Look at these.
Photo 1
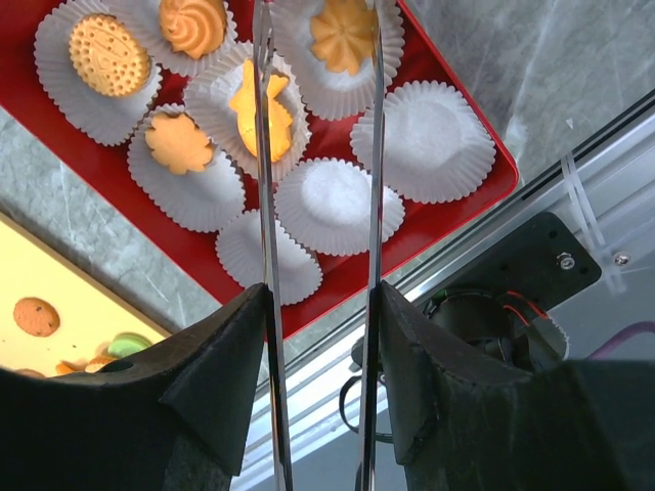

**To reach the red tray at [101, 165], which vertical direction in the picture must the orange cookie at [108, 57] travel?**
down

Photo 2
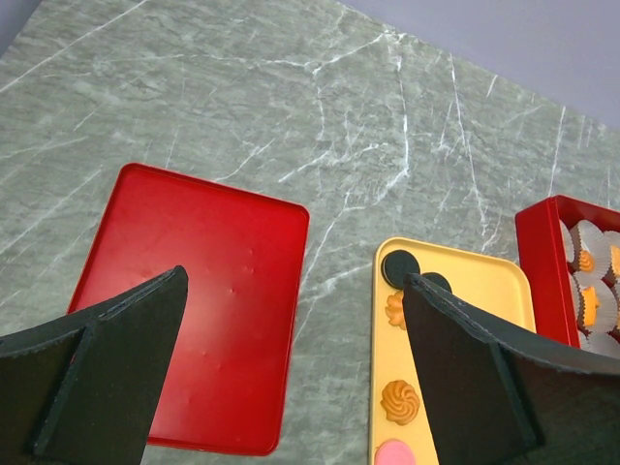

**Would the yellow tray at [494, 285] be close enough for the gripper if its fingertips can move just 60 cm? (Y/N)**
Y

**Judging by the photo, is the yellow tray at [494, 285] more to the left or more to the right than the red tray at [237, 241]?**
right

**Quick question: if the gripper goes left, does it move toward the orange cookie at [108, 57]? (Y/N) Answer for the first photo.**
Y

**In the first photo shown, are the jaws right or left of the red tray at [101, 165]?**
right

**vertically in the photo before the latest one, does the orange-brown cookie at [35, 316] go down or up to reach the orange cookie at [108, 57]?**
up

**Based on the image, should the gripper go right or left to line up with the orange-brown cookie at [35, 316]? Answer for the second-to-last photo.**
left

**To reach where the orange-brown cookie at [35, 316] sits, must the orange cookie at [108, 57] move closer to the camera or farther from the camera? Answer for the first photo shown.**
farther

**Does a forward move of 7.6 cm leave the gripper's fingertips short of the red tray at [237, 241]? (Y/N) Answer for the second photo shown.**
Y

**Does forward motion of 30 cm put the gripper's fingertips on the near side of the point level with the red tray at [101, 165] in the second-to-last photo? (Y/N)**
N

